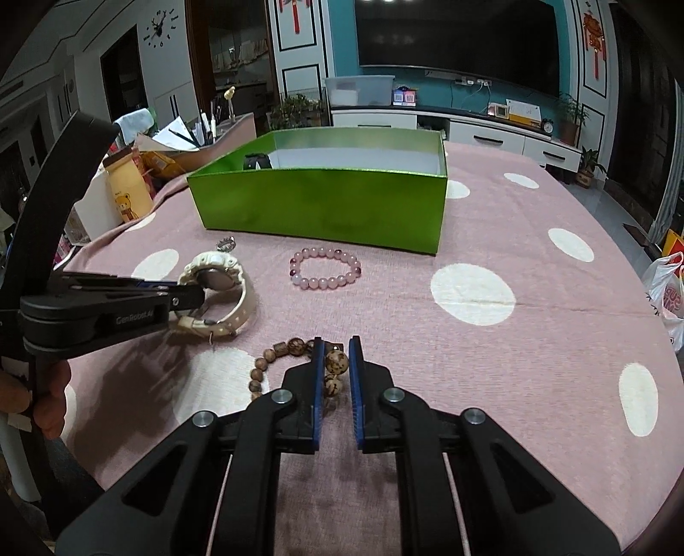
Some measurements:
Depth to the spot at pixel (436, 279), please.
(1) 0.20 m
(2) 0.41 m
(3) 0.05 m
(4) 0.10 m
1
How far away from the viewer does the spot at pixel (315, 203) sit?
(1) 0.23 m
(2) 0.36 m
1
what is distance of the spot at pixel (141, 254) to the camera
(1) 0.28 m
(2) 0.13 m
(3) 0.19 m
1
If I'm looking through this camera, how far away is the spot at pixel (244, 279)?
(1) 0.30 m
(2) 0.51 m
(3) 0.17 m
3
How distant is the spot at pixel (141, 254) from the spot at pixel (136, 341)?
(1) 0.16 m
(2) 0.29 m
1
